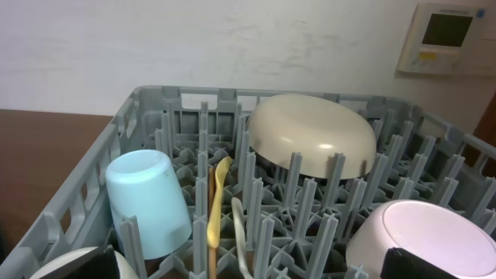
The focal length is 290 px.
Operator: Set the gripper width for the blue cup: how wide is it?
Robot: roughly 6.2 cm
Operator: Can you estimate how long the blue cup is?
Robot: I'd guess 9.9 cm.
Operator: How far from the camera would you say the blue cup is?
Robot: I'd say 24.0 cm.
